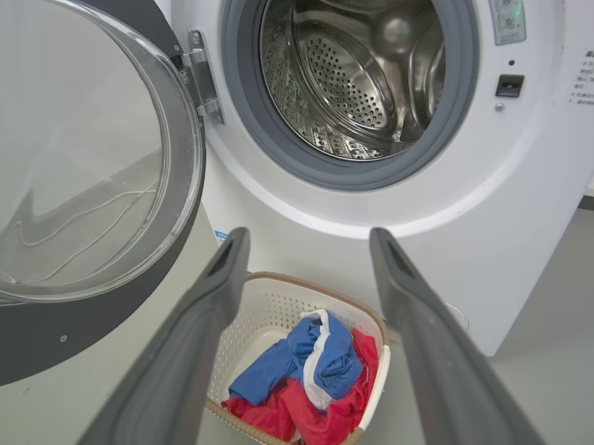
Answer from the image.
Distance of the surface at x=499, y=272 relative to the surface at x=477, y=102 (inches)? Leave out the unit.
9.3
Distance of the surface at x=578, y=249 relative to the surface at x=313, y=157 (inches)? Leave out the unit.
28.5
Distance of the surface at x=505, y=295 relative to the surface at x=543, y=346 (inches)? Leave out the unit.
9.5
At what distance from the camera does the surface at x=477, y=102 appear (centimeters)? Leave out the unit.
32.1
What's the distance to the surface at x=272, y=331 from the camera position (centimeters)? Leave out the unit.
63.4
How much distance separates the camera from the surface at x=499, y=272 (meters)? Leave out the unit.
0.414
